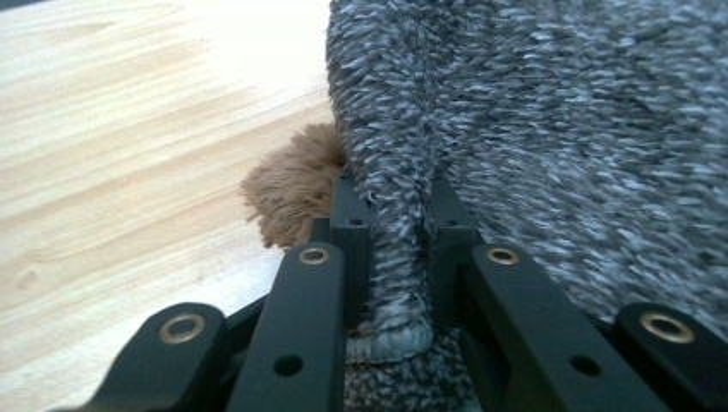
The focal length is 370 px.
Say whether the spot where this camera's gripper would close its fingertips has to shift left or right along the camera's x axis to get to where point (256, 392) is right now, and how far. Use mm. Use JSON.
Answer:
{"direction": "left", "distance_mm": 18}

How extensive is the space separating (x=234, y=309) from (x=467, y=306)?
5.53 inches

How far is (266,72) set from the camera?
0.25 metres

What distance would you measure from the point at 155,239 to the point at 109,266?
2.5 centimetres

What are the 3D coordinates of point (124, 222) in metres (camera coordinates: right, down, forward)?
(-0.130, 0.009, 0.201)

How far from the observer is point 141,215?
0.669ft

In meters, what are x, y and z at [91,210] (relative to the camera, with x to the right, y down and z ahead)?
(-0.149, 0.002, 0.203)

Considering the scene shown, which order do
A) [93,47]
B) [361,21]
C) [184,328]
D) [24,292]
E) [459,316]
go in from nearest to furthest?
[184,328] → [459,316] → [361,21] → [24,292] → [93,47]

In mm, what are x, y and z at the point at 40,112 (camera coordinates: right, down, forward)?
(-199, -58, 227)

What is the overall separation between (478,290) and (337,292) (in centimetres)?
2.7

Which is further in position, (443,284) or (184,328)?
(443,284)

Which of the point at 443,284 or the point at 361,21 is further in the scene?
the point at 361,21

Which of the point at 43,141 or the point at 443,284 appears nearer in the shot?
the point at 443,284

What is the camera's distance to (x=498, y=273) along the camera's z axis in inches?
2.78

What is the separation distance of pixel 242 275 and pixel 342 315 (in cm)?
14.6

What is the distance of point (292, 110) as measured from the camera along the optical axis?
0.793ft

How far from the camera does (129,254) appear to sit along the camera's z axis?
0.637ft

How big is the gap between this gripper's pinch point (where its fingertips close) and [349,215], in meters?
0.02

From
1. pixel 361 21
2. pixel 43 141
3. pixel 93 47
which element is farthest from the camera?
pixel 93 47

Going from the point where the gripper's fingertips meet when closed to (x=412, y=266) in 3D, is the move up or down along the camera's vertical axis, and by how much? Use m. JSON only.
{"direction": "down", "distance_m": 0.019}

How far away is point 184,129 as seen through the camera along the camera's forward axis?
0.753 ft

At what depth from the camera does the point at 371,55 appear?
10.6cm

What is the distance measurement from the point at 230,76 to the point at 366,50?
174mm

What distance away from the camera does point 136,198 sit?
0.21m

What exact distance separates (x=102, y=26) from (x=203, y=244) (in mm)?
187

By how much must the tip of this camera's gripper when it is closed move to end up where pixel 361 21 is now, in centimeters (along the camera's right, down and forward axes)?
(-0.5, -4.9, 0.1)

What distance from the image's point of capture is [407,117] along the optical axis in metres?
0.10
